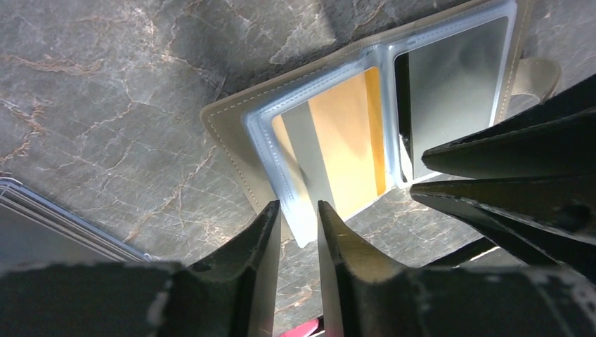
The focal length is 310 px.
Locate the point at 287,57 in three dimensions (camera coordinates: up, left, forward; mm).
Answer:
(49, 7, 132)

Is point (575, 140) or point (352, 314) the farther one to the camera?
point (575, 140)

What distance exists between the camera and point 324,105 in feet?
0.462

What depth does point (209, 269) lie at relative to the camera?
0.070m

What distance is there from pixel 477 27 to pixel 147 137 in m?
0.161

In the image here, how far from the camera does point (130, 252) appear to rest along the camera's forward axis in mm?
180

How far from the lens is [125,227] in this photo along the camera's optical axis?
0.558ft

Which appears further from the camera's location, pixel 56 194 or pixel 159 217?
pixel 159 217

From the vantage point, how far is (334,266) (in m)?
0.086

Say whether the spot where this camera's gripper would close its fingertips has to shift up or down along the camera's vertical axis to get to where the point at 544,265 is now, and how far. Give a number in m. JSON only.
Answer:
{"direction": "down", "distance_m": 0.019}

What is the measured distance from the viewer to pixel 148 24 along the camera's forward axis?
0.112m

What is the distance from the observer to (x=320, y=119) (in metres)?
0.144

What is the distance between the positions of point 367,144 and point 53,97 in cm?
14.1

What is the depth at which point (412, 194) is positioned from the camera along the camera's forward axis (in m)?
0.154

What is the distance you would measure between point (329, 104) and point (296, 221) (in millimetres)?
71

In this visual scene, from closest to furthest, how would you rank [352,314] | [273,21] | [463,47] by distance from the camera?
[352,314] → [273,21] → [463,47]

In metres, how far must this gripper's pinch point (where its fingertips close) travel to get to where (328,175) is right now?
0.028

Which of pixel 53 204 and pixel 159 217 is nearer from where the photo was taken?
pixel 53 204

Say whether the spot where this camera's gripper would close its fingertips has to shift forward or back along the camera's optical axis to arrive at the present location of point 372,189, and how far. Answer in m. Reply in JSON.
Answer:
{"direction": "forward", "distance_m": 0.035}

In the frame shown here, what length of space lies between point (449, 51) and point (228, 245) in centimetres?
13.1

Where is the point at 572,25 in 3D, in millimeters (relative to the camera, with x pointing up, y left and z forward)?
(76, -141, 158)

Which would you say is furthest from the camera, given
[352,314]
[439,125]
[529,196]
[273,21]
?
[439,125]

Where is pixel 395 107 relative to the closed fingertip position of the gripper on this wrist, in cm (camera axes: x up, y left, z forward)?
(5.0, -4.8, 0.4)

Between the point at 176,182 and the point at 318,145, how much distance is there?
7.7 centimetres

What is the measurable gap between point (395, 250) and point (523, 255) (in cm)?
13.9

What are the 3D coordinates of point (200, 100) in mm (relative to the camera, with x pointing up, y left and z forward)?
(31, 46, 135)

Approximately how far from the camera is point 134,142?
14.0 centimetres
